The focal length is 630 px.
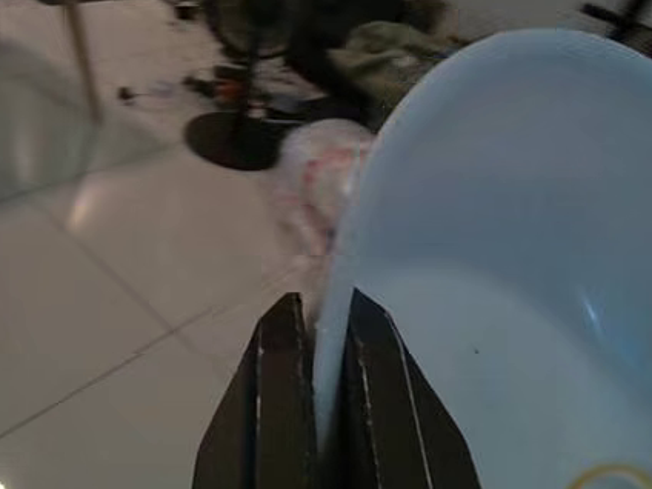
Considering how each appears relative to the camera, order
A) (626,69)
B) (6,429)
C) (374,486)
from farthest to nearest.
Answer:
(6,429) > (626,69) > (374,486)

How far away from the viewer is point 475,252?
0.147 meters

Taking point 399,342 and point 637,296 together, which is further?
point 637,296

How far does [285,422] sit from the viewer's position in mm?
73

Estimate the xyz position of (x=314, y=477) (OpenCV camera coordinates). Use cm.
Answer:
(-0.1, 2.5, 6.9)

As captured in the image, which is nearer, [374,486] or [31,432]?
[374,486]

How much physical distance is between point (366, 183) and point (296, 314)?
21 millimetres

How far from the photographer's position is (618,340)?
0.160m

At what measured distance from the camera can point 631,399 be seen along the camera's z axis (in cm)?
15.6

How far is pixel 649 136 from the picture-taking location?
0.478ft

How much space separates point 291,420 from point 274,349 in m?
0.012

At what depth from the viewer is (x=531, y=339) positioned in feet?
0.500

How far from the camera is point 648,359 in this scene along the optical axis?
0.159m

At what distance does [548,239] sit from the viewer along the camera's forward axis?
15.3 cm

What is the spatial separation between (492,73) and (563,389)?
77 millimetres

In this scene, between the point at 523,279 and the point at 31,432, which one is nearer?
the point at 523,279

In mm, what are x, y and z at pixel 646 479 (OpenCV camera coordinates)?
(71, 53, 149)

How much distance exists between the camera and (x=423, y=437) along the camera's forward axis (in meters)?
0.074

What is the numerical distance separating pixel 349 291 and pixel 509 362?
7.5cm

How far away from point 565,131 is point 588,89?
1.0 cm

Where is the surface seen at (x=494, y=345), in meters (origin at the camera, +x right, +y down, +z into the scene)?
(0.038, 0.023, 0.146)

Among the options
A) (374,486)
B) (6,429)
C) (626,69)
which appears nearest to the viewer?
(374,486)

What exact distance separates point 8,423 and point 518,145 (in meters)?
1.003
